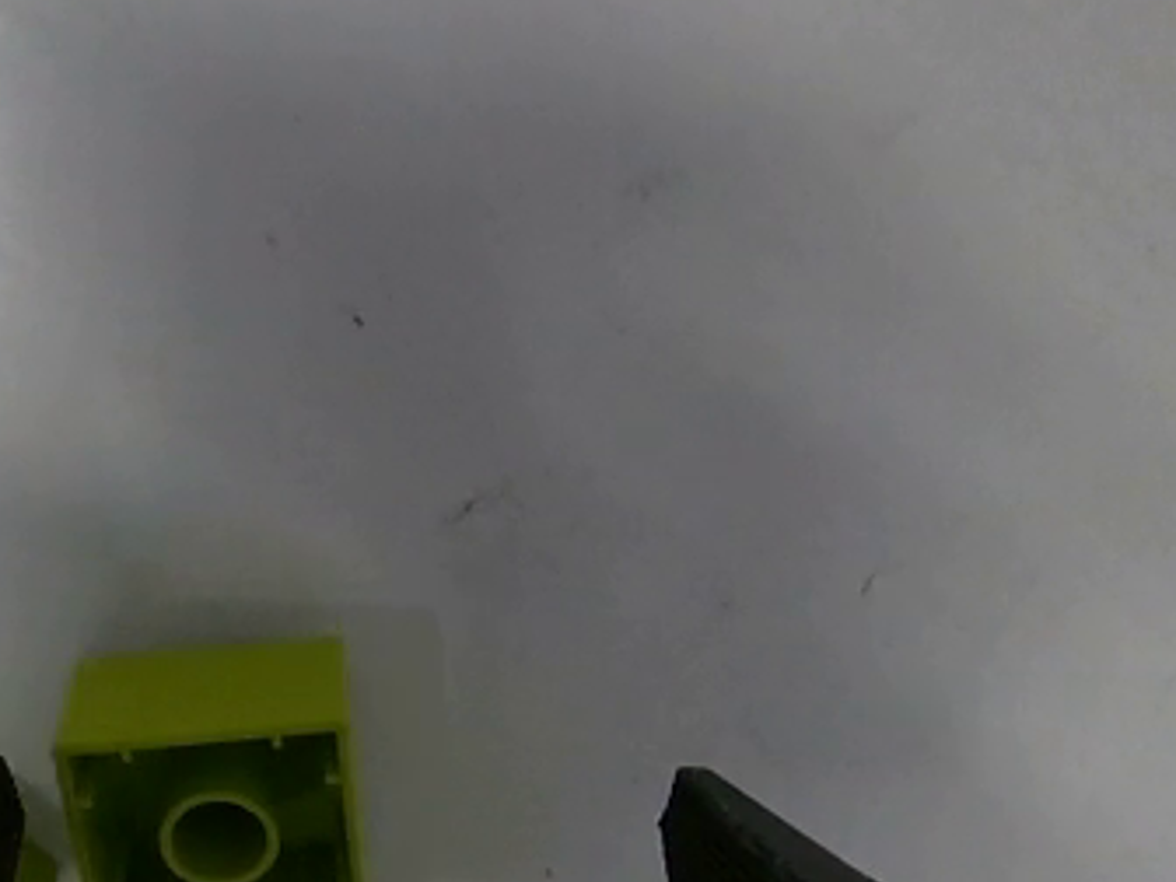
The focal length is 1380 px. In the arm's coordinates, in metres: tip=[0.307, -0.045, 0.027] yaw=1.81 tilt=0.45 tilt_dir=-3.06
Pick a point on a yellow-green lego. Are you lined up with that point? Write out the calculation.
Yellow-green lego: at (201, 757)
Where the gripper would land: (331, 774)
Error right in the image ~ -0.015 m
Error up in the image ~ 0.001 m
Image right, in the arm's axes = (cos(yaw), sin(yaw)) = (cos(1.81), sin(1.81)) = (-0.237, 0.972)
Image up, in the arm's axes = (-sin(yaw), cos(yaw)) = (-0.972, -0.237)
Move = error right * image right + error up * image up = -0.015 * (-0.237, 0.972) + 0.001 * (-0.972, -0.237) = (0.003, -0.015) m
Target = tip + move = (0.307, -0.045) + (0.003, -0.015) = (0.310, -0.060) m
Distance to move = sqrt(0.003**2 + (-0.015)**2) = 0.015 m
Lined up (within 0.02 m)? 0.015 < 0.02, so yes
